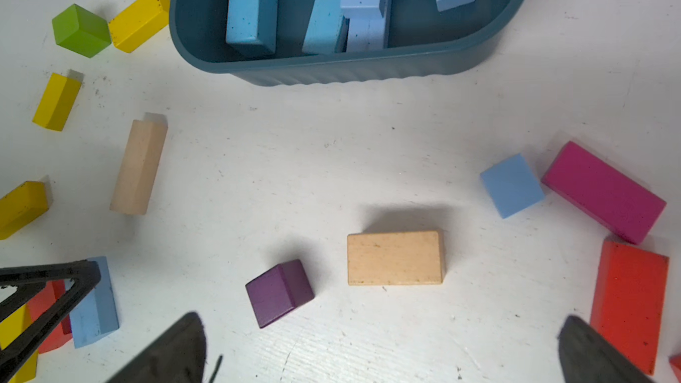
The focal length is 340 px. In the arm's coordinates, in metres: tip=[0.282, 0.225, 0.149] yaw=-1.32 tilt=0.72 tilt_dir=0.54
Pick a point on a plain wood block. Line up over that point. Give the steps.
Plain wood block: at (394, 258)
Going straight down, the gripper lands at: (428, 278)
Error right in the image ≈ -0.021 m
Error up in the image ≈ 0.011 m
Image right, in the arm's axes = (cos(yaw), sin(yaw)) = (cos(-1.32), sin(-1.32)) = (0.248, -0.969)
Image up, in the arm's axes = (-sin(yaw), cos(yaw)) = (0.969, 0.248)
Move = error right * image right + error up * image up = -0.021 * (0.248, -0.969) + 0.011 * (0.969, 0.248) = (0.005, 0.023) m
New position = tip + move = (0.282, 0.225) + (0.005, 0.023) = (0.287, 0.248) m
Length of the move = sqrt(0.005^2 + 0.023^2) = 0.024 m
Lined up before moving (within 0.02 m)? 0.024 >= 0.02, so no
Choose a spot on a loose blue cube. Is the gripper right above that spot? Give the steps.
Loose blue cube: at (511, 186)
Going straight down, the gripper lands at: (428, 278)
Error right in the image ≈ 0.051 m
Error up in the image ≈ 0.052 m
Image right, in the arm's axes = (cos(yaw), sin(yaw)) = (cos(-1.32), sin(-1.32)) = (0.248, -0.969)
Image up, in the arm's axes = (-sin(yaw), cos(yaw)) = (0.969, 0.248)
Move = error right * image right + error up * image up = 0.051 * (0.248, -0.969) + 0.052 * (0.969, 0.248) = (0.063, -0.037) m
New position = tip + move = (0.282, 0.225) + (0.063, -0.037) = (0.345, 0.188) m
Length of the move = sqrt(0.063^2 + (-0.037)^2) = 0.073 m
Lined up (within 0.02 m)? 0.073 >= 0.02, so no
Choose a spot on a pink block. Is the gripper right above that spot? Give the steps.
Pink block: at (602, 190)
Going straight down, the gripper lands at: (428, 278)
Error right in the image ≈ 0.103 m
Error up in the image ≈ 0.049 m
Image right, in the arm's axes = (cos(yaw), sin(yaw)) = (cos(-1.32), sin(-1.32)) = (0.248, -0.969)
Image up, in the arm's axes = (-sin(yaw), cos(yaw)) = (0.969, 0.248)
Move = error right * image right + error up * image up = 0.103 * (0.248, -0.969) + 0.049 * (0.969, 0.248) = (0.073, -0.088) m
New position = tip + move = (0.282, 0.225) + (0.073, -0.088) = (0.355, 0.137) m
Length of the move = sqrt(0.073^2 + (-0.088)^2) = 0.114 m
Lined up (within 0.02 m)? 0.114 >= 0.02, so no
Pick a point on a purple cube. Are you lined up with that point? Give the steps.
Purple cube: at (280, 292)
Going straight down, the gripper lands at: (428, 278)
Error right in the image ≈ -0.097 m
Error up in the image ≈ -0.012 m
Image right, in the arm's axes = (cos(yaw), sin(yaw)) = (cos(-1.32), sin(-1.32)) = (0.248, -0.969)
Image up, in the arm's axes = (-sin(yaw), cos(yaw)) = (0.969, 0.248)
Move = error right * image right + error up * image up = -0.097 * (0.248, -0.969) + (-0.012) * (0.969, 0.248) = (-0.036, 0.091) m
New position = tip + move = (0.282, 0.225) + (-0.036, 0.091) = (0.246, 0.316) m
Length of the move = sqrt((-0.036)^2 + 0.091^2) = 0.098 m
Lined up (within 0.02 m)? 0.098 >= 0.02, so no
